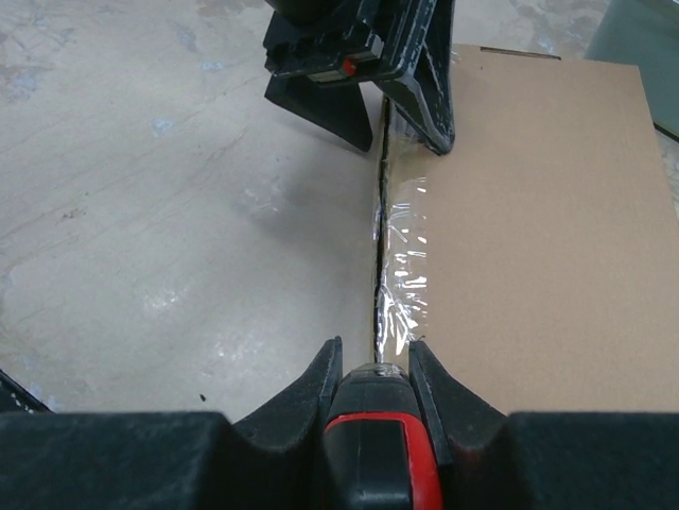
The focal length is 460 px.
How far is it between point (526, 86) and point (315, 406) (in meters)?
0.285

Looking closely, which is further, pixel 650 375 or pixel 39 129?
pixel 39 129

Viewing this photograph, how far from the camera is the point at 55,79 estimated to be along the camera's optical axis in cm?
37.0

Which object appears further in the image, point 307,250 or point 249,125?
point 249,125

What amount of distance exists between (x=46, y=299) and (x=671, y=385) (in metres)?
0.356

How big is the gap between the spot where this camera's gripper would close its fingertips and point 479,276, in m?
0.110

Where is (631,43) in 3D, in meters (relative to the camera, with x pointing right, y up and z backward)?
(0.220, 0.160, -0.326)

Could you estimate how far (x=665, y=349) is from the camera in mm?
218

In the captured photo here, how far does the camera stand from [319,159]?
34.7cm

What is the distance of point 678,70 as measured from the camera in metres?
0.318

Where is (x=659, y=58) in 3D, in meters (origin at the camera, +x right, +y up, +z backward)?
(0.238, 0.146, -0.321)

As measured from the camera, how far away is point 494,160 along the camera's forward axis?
10.69 inches

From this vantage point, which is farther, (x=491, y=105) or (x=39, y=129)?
(x=39, y=129)

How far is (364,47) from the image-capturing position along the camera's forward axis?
0.695 ft

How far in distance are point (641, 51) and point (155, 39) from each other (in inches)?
15.06

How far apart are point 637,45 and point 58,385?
17.76 inches

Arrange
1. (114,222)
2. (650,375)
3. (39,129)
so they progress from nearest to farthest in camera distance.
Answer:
(650,375) → (114,222) → (39,129)

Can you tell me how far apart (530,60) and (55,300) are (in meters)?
0.349

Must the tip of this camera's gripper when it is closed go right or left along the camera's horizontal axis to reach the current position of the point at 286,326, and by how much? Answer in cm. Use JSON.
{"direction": "left", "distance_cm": 4.5}

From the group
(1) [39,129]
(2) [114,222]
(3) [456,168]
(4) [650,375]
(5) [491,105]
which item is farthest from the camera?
(1) [39,129]

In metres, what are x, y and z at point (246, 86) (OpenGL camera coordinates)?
(-0.072, 0.133, -0.373)

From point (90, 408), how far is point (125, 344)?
0.039m

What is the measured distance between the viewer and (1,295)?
29.8 cm

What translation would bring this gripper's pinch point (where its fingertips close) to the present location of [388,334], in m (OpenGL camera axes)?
(0.011, -0.009, -0.068)

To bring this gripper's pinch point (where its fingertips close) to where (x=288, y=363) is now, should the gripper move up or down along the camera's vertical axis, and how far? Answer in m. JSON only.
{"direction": "down", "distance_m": 0.038}

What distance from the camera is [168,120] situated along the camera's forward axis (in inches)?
14.06

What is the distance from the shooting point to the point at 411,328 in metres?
0.221
